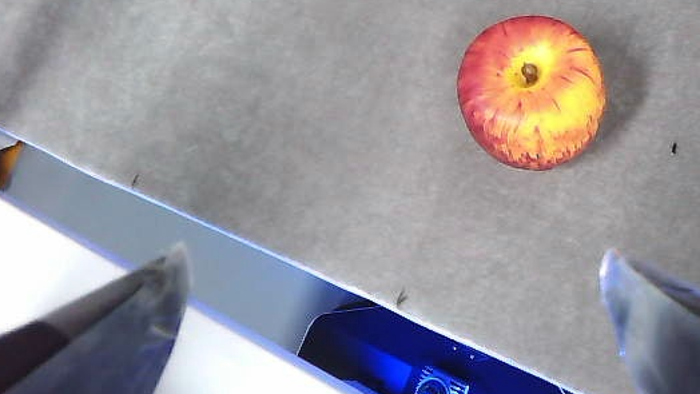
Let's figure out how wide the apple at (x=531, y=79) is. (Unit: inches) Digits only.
2.6
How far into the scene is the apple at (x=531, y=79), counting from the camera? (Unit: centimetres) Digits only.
28.0
